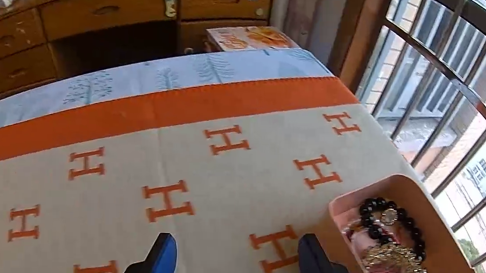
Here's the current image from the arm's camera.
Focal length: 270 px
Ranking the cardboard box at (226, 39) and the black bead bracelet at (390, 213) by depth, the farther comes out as the cardboard box.
